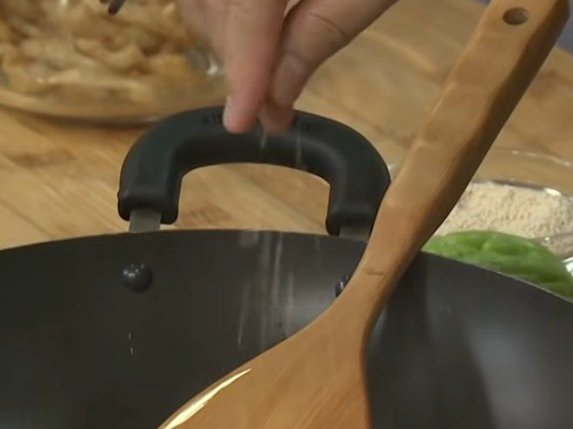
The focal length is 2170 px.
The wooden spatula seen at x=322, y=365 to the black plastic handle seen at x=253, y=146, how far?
About 0.115 m.

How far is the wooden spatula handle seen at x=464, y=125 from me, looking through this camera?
Roughly 0.871 m.

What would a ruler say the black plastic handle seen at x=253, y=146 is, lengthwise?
0.110 m or so.

